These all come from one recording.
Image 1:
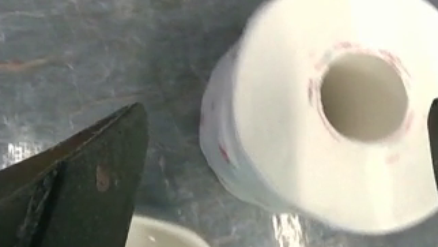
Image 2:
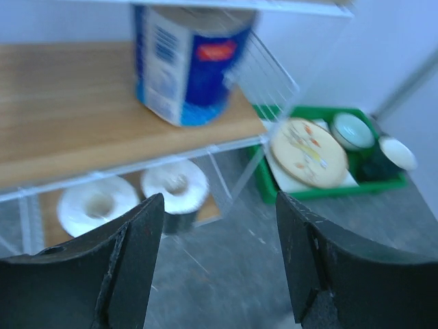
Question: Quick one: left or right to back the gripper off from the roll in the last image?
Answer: right

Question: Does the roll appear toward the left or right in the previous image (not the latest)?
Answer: right

